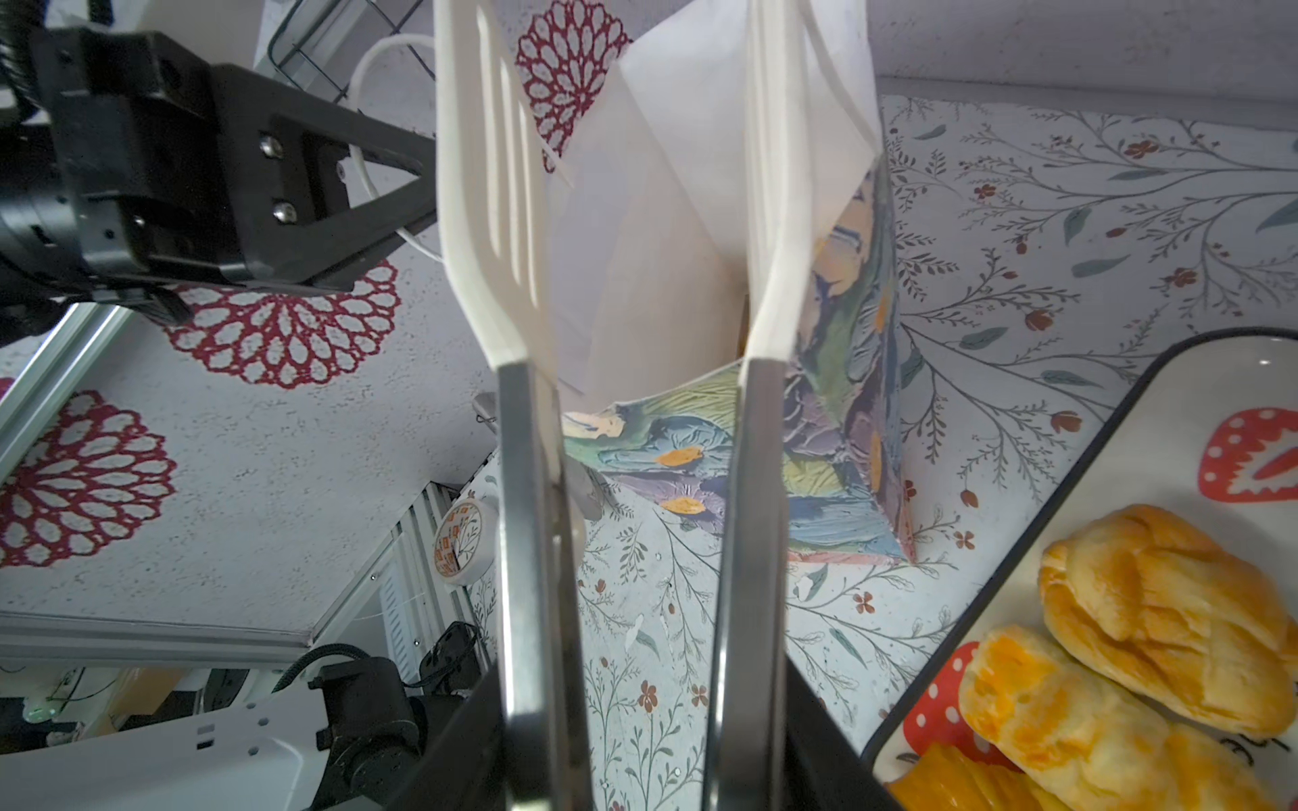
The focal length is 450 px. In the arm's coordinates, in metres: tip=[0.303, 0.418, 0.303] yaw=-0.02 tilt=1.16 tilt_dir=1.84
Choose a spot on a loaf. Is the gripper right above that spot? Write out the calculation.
Loaf: pixel (1169, 615)
Spot straight below the gripper: (640, 653)
Gap right in the picture ≈ 0.141 m
Gap up in the picture ≈ 0.026 m
Picture right, in the arm's axes = (cos(yaw), sin(yaw)) = (cos(-0.02), sin(-0.02)) = (1.000, -0.020)
Picture up, in the arm's axes = (-sin(yaw), cos(yaw)) = (0.020, 1.000)
Move = gap right × picture right + gap up × picture up = 0.141 × (1.000, -0.020) + 0.026 × (0.020, 1.000) = (0.142, 0.023) m
Goal = tip + move = (0.303, 0.418) + (0.142, 0.023) = (0.445, 0.441) m
Distance to move = √(0.142² + 0.023²) = 0.144 m
Lined up (within 0.02 m)? 0.144 ≥ 0.02, so no
